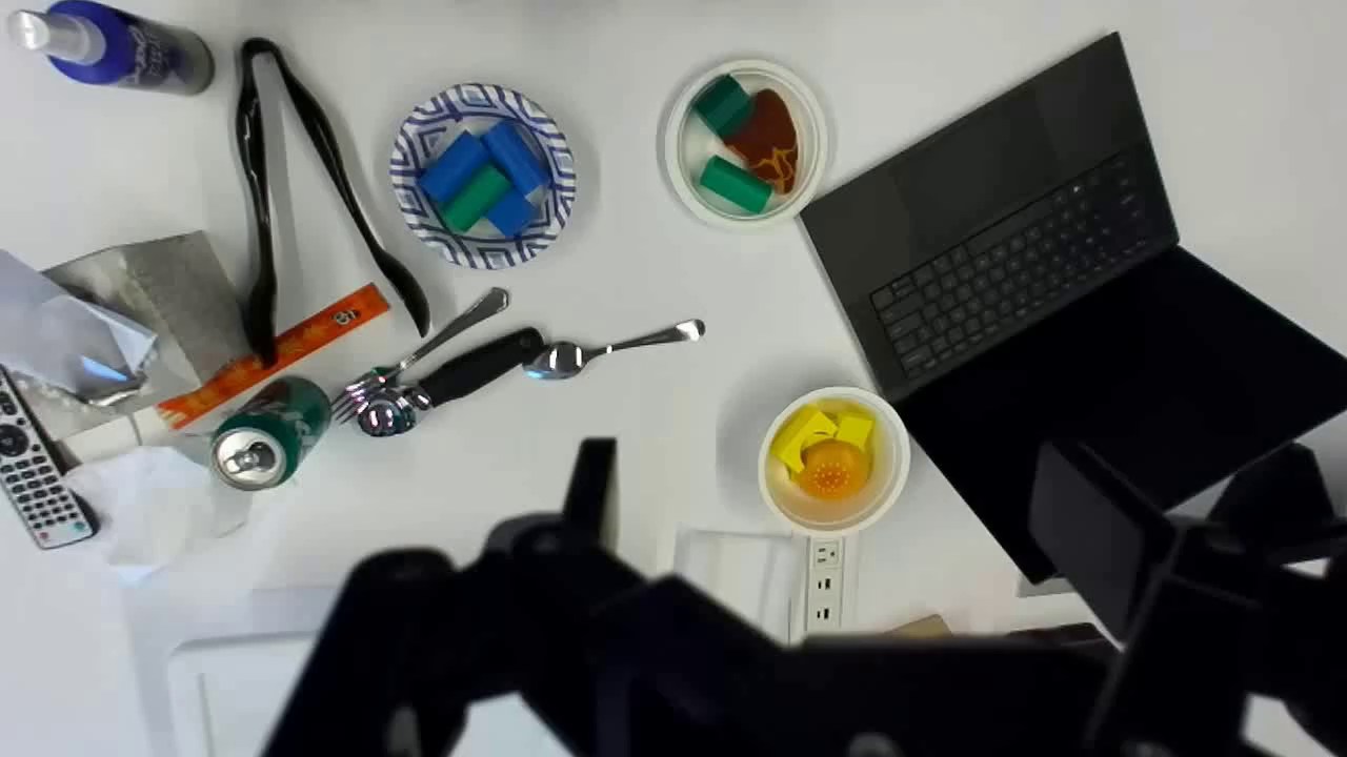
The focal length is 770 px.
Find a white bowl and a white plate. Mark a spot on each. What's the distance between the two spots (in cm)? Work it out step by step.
White bowl: pixel (900, 464), depth ~ 78.5 cm
White plate: pixel (674, 158), depth ~ 68.9 cm
Offset across the image ~ 36.5 cm
Depth offset = 78.5 - 68.9 = 9.6 cm
Straight-line distance = sqrt(offset across the image**2 + depth offset**2) = sqrt(36.5**2 + 9.6**2) = 37.7 cm
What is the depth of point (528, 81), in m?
0.664
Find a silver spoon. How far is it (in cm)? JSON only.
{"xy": [641, 342], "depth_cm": 74.4}
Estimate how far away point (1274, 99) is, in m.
0.780
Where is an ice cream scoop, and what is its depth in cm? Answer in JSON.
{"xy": [463, 372], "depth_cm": 70.5}
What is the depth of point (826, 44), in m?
0.694
